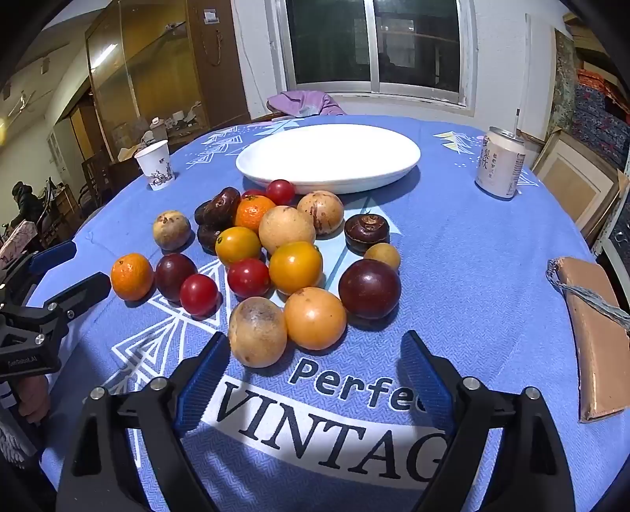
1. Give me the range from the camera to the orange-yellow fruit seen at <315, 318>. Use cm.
The depth is 13.3 cm.
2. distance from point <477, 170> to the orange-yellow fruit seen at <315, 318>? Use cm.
Looks like 31.0 cm.
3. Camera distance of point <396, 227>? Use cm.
I'd say 22.4 cm.
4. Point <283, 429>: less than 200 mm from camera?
Yes.
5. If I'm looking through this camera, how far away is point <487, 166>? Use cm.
The camera is 24.0 cm from point <487, 166>.
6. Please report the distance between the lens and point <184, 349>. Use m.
Somewhere near 0.151 m.
